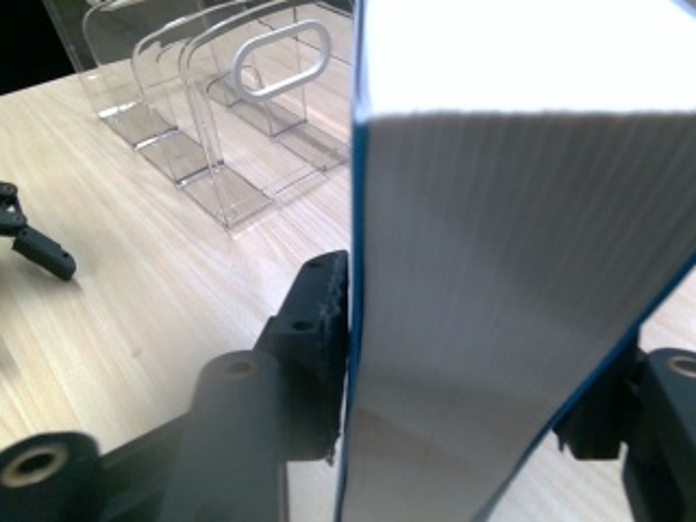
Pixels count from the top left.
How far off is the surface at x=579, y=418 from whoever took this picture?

0.078m.

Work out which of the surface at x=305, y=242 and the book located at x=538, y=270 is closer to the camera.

The book located at x=538, y=270.

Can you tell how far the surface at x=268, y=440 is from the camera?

0.057m.

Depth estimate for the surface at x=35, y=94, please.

0.539m.

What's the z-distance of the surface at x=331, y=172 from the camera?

0.422m.

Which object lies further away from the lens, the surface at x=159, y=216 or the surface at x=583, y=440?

The surface at x=159, y=216.

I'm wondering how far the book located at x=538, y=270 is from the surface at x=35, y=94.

0.626m.

